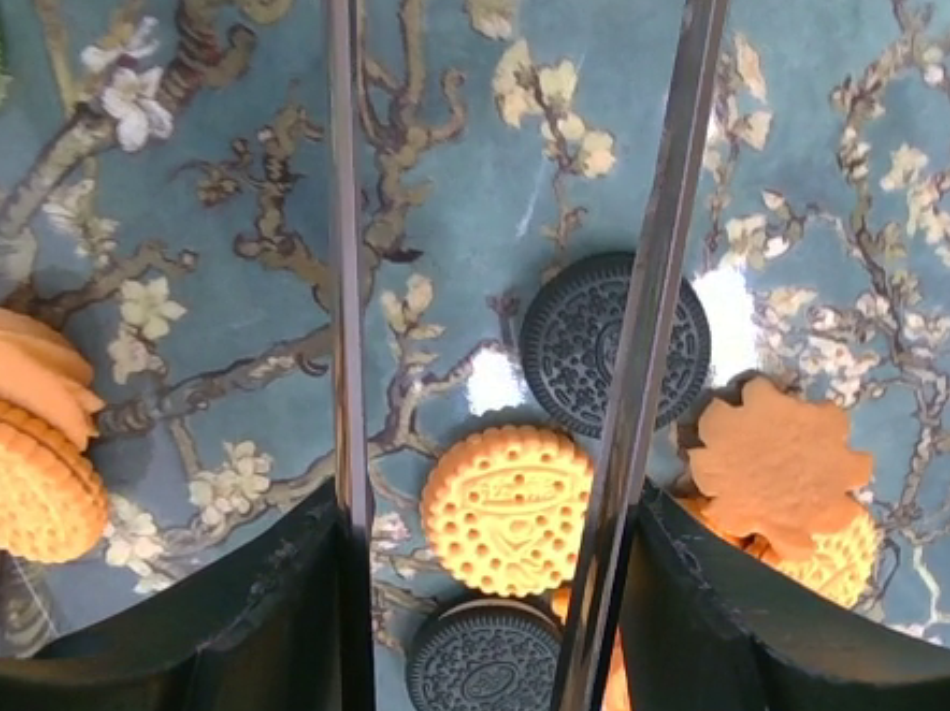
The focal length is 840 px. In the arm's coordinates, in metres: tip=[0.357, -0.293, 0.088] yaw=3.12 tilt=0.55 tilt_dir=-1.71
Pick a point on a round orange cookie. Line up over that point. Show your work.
Round orange cookie: at (508, 508)
Going straight down, the gripper lands at: (472, 372)
Error right in the image ≈ 0.008 m
Error up in the image ≈ -0.034 m
Image right, in the arm's axes = (cos(yaw), sin(yaw)) = (cos(3.12), sin(3.12)) = (-1.000, 0.022)
Image up, in the arm's axes = (-sin(yaw), cos(yaw)) = (-0.022, -1.000)
Move = error right × image right + error up × image up = 0.008 × (-1.000, 0.022) + (-0.034) × (-0.022, -1.000) = (-0.007, 0.034) m
New position = tip + move = (0.357, -0.293) + (-0.007, 0.034) = (0.350, -0.259) m
Distance to move = √((-0.007)² + 0.034²) = 0.035 m
Lined up before the move (within 0.02 m)? 0.035 ≥ 0.02, so no
